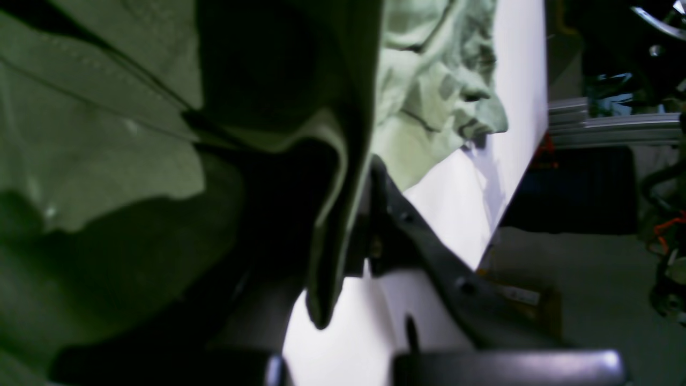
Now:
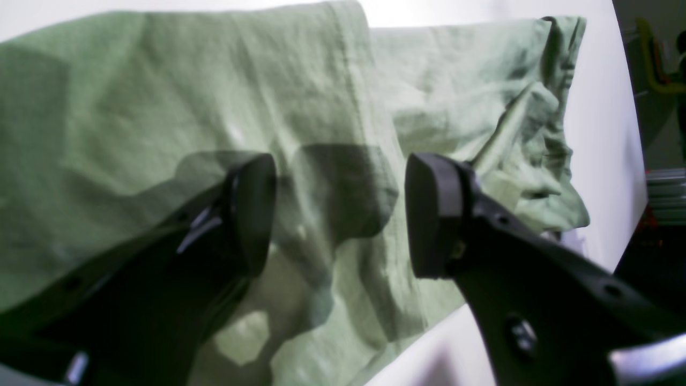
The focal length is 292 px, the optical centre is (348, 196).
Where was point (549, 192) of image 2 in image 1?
[480, 95]
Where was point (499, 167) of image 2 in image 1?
[443, 59]
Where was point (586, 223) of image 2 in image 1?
[505, 128]
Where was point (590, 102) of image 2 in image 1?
[514, 23]
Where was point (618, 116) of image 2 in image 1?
[533, 43]
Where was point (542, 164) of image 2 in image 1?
[476, 69]
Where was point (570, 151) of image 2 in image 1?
[498, 60]
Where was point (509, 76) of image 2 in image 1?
out of view
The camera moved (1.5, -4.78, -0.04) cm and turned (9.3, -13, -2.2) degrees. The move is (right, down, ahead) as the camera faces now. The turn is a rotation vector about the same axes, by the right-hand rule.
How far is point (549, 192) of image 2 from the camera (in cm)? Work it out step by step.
Match in image 1: (480, 95)
Lens distortion: small
Corrected for the turn = (480, 95) rotated by (-9.3, 13, 2.2) degrees = (566, 142)
Disparity in y = 142 − 192 = -50 px
Pixels from centre = 142 − 196 = -54 px
Depth = (focal length × move down − pixels from centre × move ahead) ÷ disparity = (292 × (-4.78) − (-54) × (-0.04)) ÷ (-50) = (-1395.76 − 2.16) ÷ (-50) = -1397.92 ÷ (-50) = 28.0 cm
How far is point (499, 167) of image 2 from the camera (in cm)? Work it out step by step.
Match in image 1: (443, 59)
Lens distortion: small
Corrected for the turn = (443, 59) rotated by (-9.3, 13, 2.2) degrees = (519, 107)
Disparity in y = 107 − 167 = -60 px
Pixels from centre = 107 − 196 = -89 px
Depth = (focal length × move down − pixels from centre × move ahead) ÷ disparity = (292 × (-4.78) − (-89) × (-0.04)) ÷ (-60) = (-1395.76 − 3.56) ÷ (-60) = -1399.32 ÷ (-60) = 23.3 cm
